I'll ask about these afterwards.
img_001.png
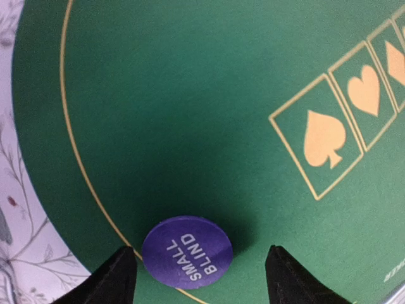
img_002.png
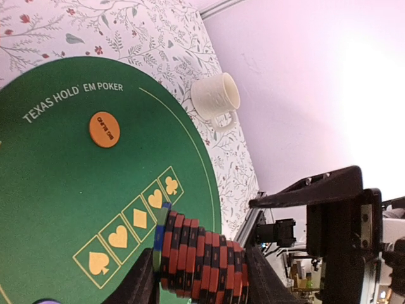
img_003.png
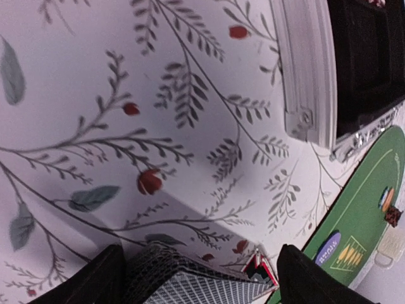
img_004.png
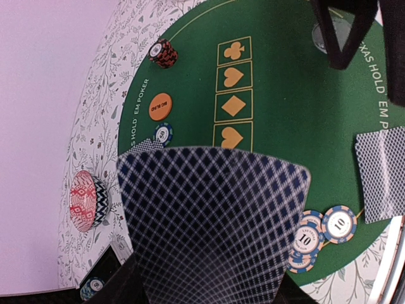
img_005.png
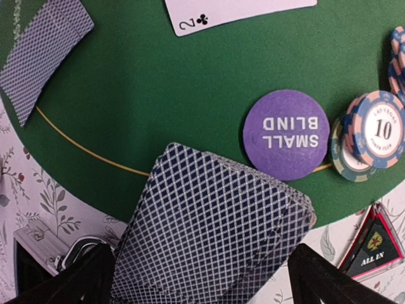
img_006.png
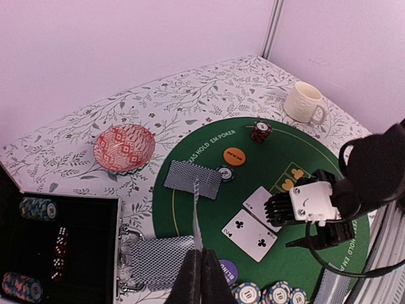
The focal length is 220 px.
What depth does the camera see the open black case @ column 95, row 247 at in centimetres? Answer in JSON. {"value_cm": 29.2}
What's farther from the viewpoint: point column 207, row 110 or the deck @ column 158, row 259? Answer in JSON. {"value": "point column 207, row 110"}
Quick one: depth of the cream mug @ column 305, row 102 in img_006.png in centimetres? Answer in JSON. {"value_cm": 53.1}
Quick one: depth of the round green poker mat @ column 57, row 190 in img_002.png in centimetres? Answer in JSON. {"value_cm": 19.6}
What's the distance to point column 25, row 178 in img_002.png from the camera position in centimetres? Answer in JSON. {"value_cm": 16.7}
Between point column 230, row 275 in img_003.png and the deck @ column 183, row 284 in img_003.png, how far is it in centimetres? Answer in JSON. {"value_cm": 3.1}
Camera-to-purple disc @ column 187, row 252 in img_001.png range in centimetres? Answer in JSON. {"value_cm": 9.9}
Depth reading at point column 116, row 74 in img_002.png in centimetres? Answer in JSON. {"value_cm": 30.4}
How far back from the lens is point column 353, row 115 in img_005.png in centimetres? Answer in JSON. {"value_cm": 8.6}
